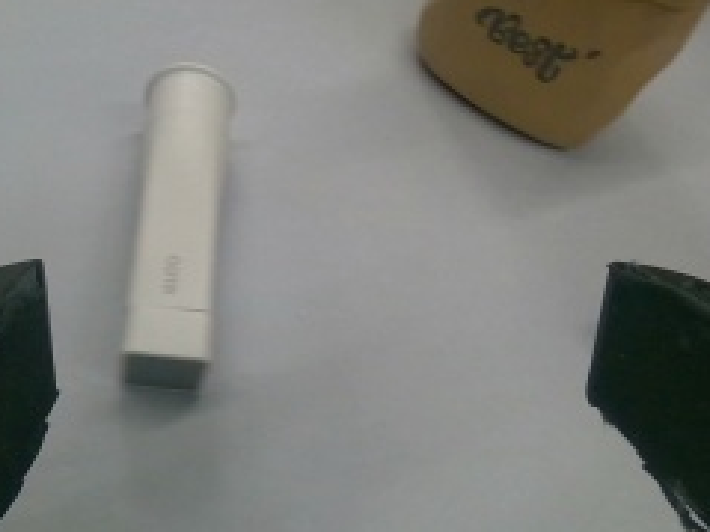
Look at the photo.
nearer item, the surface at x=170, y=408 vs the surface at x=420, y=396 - The surface at x=170, y=408.
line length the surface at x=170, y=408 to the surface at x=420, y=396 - 2.5 inches.
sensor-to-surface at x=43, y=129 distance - 7.2 inches.
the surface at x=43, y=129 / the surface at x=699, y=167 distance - 9.4 inches.
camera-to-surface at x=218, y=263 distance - 6.8 inches.
